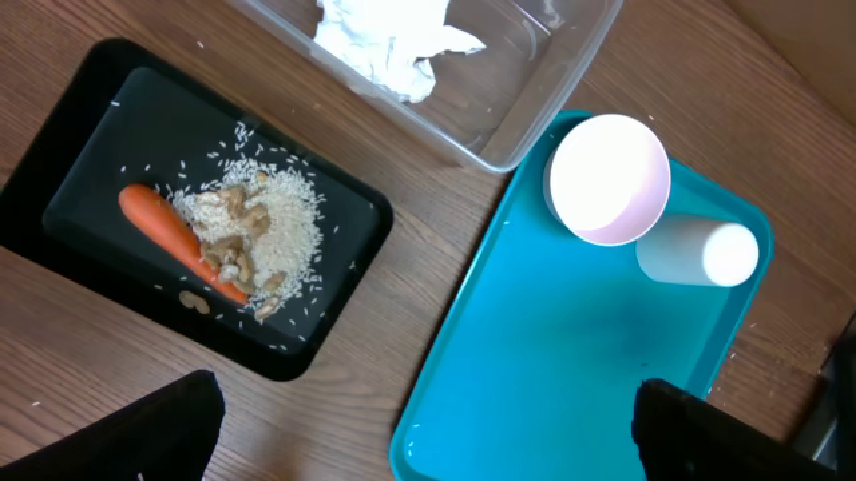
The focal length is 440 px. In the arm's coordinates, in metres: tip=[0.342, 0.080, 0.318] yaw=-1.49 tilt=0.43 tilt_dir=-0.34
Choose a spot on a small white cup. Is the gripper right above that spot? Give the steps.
Small white cup: pixel (697, 251)
Where the gripper would land: (366, 256)
Offset right in the picture ≈ 0.290 m
Offset up in the picture ≈ 0.010 m
Picture right, in the arm's axes = (cos(yaw), sin(yaw)) = (cos(-1.49), sin(-1.49)) = (0.081, -0.997)
Picture up, in the arm's axes = (-sin(yaw), cos(yaw)) = (0.997, 0.081)
Move = offset right × picture right + offset up × picture up = 0.290 × (0.081, -0.997) + 0.010 × (0.997, 0.081) = (0.033, -0.288) m
Goal = tip + move = (0.342, 0.080) + (0.033, -0.288) = (0.375, -0.208) m
Distance to move = √(0.033² + (-0.288)²) = 0.290 m
Lined up (within 0.02 m)? 0.290 ≥ 0.02, so no
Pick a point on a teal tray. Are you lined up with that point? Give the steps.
Teal tray: pixel (566, 328)
Where the gripper would land: (366, 256)
Offset right in the picture ≈ 0.207 m
Offset up in the picture ≈ -0.077 m
Picture right, in the arm's axes = (cos(yaw), sin(yaw)) = (cos(-1.49), sin(-1.49)) = (0.081, -0.997)
Picture up, in the arm's axes = (-sin(yaw), cos(yaw)) = (0.997, 0.081)
Move = offset right × picture right + offset up × picture up = 0.207 × (0.081, -0.997) + (-0.077) × (0.997, 0.081) = (-0.060, -0.213) m
Goal = tip + move = (0.342, 0.080) + (-0.060, -0.213) = (0.282, -0.133) m
Distance to move = √((-0.060)² + (-0.213)²) = 0.221 m
Lined up (within 0.02 m)? 0.221 ≥ 0.02, so no
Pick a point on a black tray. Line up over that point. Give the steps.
Black tray: pixel (135, 119)
Where the gripper would land: (366, 256)
Offset right in the picture ≈ -0.197 m
Offset up in the picture ≈ 0.117 m
Picture right, in the arm's axes = (cos(yaw), sin(yaw)) = (cos(-1.49), sin(-1.49)) = (0.081, -0.997)
Picture up, in the arm's axes = (-sin(yaw), cos(yaw)) = (0.997, 0.081)
Move = offset right × picture right + offset up × picture up = -0.197 × (0.081, -0.997) + 0.117 × (0.997, 0.081) = (0.101, 0.206) m
Goal = tip + move = (0.342, 0.080) + (0.101, 0.206) = (0.443, 0.286) m
Distance to move = √(0.101² + 0.206²) = 0.229 m
Lined up before moving (within 0.02 m)? 0.229 ≥ 0.02, so no
